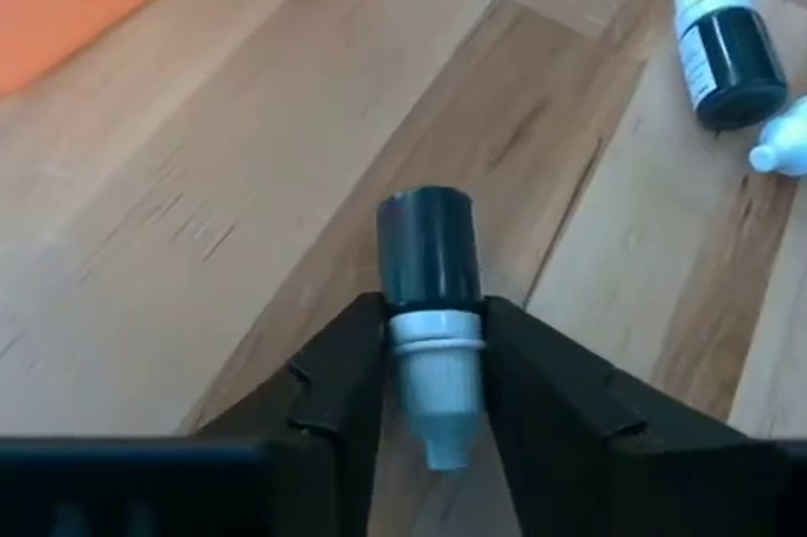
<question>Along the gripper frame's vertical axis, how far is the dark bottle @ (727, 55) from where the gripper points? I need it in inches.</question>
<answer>Up: 1.9 inches.</answer>
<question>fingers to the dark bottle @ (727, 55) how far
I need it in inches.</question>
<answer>About 3.7 inches.</answer>
